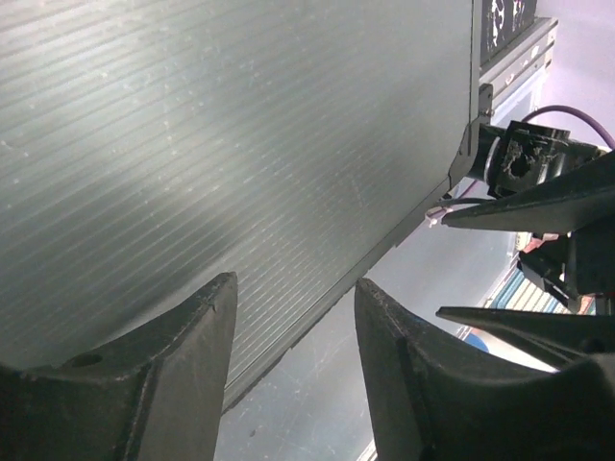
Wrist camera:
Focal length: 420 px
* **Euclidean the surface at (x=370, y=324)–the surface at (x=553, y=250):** 24 centimetres
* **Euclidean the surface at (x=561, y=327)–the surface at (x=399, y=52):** 16 centimetres
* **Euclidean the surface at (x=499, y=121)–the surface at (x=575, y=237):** 40 centimetres
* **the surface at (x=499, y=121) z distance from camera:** 59 centimetres
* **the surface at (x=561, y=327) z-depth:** 19 centimetres
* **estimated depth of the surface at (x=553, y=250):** 29 centimetres
